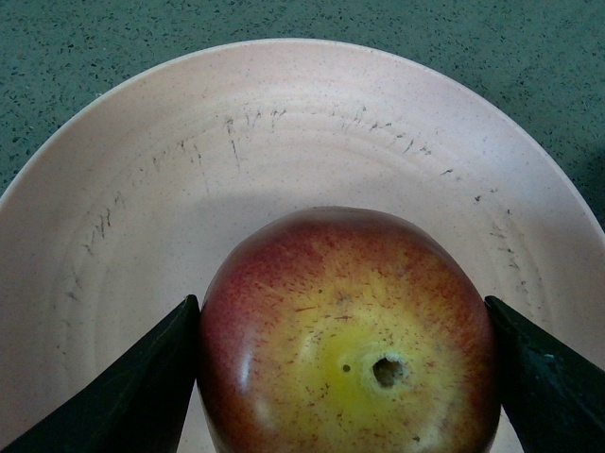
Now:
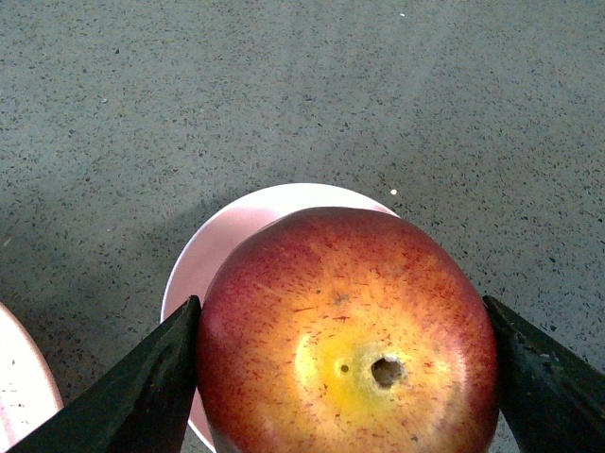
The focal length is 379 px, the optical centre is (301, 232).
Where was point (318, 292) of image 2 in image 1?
moved
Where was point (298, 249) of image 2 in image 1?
moved
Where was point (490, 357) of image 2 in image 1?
on the gripper
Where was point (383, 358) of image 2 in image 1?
moved
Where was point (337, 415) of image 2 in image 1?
moved
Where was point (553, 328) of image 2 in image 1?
out of view
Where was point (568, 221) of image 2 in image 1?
out of view
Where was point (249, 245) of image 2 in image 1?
on the gripper
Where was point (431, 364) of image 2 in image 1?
moved
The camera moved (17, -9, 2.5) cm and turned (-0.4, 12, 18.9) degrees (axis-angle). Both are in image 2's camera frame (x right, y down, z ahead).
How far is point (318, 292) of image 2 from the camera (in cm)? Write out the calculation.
In image 1: it moved, so can't triangulate
Estimated depth ≈ 7.4 cm
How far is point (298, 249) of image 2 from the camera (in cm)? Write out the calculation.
In image 1: it moved, so can't triangulate
Estimated depth ≈ 8.0 cm
